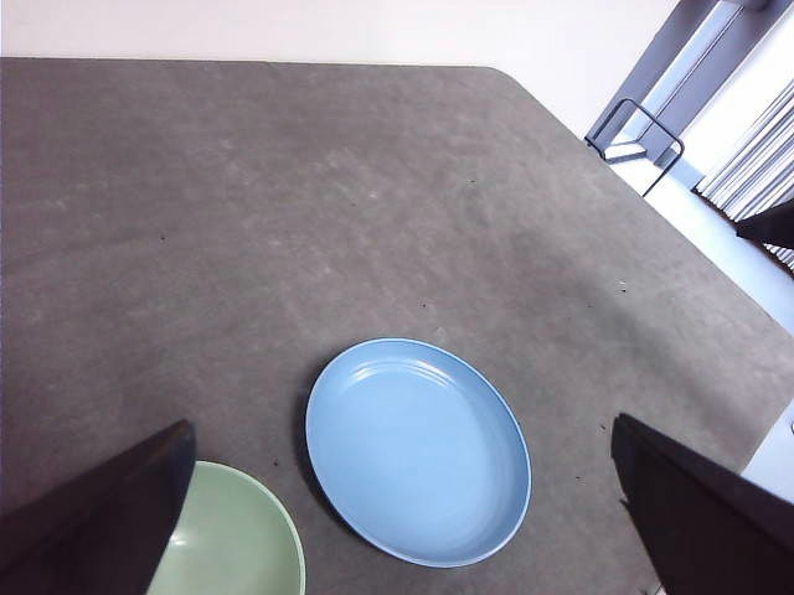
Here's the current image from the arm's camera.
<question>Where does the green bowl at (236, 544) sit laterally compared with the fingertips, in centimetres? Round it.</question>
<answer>It comes to 11 cm left.</answer>
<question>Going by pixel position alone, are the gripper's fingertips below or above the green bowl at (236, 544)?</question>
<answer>In the photo, the gripper's fingertips are above the green bowl at (236, 544).</answer>
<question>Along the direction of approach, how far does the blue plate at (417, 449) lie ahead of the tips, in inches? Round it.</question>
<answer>12 in in the pointing direction.</answer>
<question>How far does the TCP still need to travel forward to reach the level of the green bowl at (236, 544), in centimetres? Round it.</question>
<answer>19 cm or so.</answer>
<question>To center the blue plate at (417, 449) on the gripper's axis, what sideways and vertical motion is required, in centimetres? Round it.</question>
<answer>Shift 1 cm right and 21 cm down.</answer>
